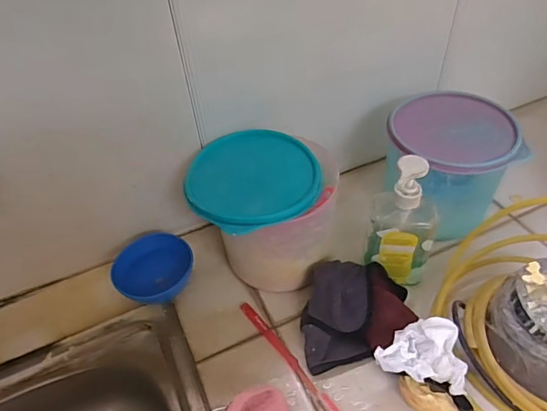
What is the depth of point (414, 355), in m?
0.467
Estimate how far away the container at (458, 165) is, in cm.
62.2
